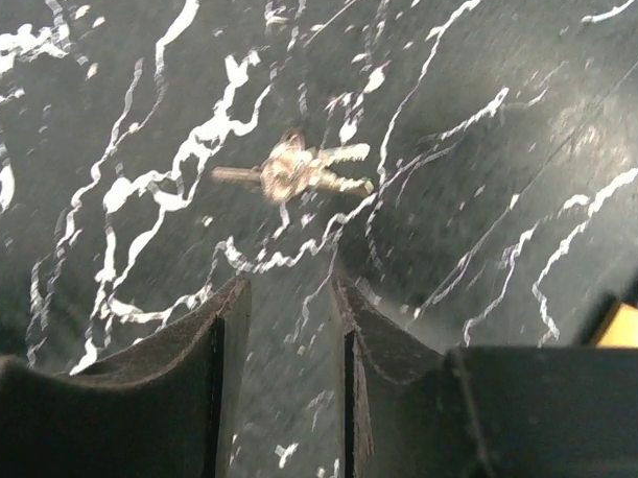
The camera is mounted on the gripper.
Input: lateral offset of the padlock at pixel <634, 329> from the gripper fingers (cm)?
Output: 11 right
